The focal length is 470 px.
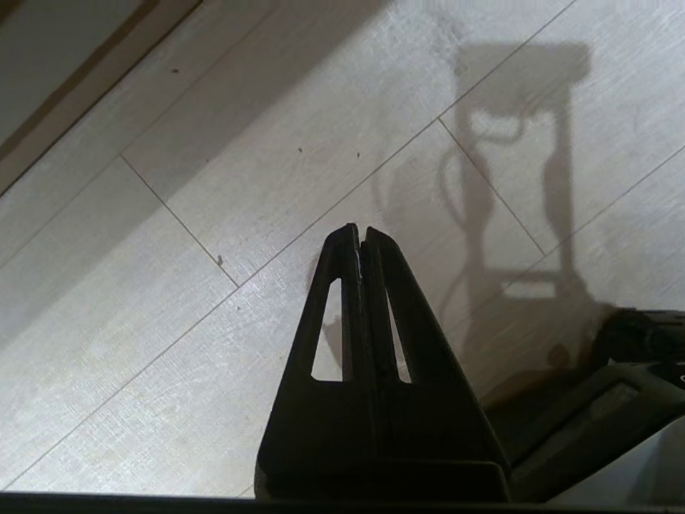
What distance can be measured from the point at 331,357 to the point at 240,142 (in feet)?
0.865

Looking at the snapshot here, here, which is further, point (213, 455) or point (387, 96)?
point (213, 455)

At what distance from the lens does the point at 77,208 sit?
0.504m

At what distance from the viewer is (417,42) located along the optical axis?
489mm

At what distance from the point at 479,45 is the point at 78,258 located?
0.497m

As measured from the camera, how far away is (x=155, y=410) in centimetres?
54.6

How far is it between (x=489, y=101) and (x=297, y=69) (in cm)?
20.7

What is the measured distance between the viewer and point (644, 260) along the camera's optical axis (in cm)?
53.8

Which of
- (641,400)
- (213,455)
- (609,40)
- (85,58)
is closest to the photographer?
(641,400)

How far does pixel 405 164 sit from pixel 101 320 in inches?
15.41

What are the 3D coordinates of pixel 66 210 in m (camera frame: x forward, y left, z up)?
(0.504, 0.311, 0.053)

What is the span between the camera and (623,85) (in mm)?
504

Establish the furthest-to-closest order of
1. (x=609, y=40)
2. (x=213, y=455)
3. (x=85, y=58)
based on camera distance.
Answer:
(x=213, y=455)
(x=609, y=40)
(x=85, y=58)

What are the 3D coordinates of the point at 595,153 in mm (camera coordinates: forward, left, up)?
(516, -274, 113)

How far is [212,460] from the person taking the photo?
55.9 cm

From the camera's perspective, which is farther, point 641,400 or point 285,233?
point 285,233

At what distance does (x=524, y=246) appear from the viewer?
529mm

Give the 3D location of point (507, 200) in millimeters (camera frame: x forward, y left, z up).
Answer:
(521, -181, 63)

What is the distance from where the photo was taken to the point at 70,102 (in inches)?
17.45

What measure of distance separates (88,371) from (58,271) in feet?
0.407

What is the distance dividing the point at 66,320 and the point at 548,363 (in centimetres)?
56.8

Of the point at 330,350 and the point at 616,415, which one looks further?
the point at 330,350

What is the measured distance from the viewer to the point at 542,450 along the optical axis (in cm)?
35.3
